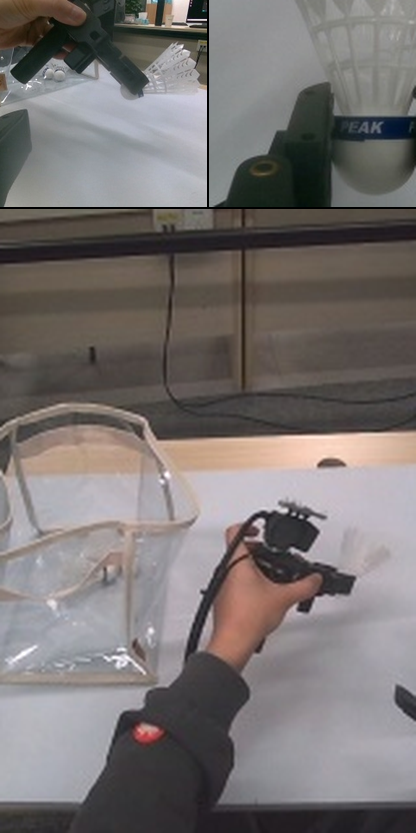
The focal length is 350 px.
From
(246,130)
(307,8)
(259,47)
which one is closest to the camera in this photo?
(307,8)

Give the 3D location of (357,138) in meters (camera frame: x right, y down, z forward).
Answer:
(0.012, 0.009, 0.092)

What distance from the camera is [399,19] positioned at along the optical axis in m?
0.086

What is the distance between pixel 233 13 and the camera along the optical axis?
197 mm

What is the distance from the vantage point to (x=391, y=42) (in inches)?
3.48

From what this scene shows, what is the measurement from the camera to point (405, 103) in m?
0.095

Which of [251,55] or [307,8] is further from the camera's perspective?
[251,55]

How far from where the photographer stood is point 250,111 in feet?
0.575

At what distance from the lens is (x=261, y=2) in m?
0.206

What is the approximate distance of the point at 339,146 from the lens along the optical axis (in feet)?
0.308

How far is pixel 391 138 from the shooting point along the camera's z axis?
9.0 cm

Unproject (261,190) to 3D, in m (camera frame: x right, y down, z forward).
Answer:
(-0.009, 0.016, 0.065)

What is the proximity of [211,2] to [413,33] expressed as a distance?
0.459 feet

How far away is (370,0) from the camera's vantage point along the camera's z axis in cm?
8.5

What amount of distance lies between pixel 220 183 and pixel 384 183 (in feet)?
0.289

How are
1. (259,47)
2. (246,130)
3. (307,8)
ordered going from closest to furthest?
(307,8), (246,130), (259,47)

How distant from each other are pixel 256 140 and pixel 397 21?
0.341 ft

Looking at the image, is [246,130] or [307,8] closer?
[307,8]

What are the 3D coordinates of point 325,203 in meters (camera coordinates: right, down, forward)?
(0.003, 0.022, 0.077)

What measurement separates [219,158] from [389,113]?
3.73 inches

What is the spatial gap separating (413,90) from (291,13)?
5.10 inches

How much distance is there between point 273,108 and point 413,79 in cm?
9.9
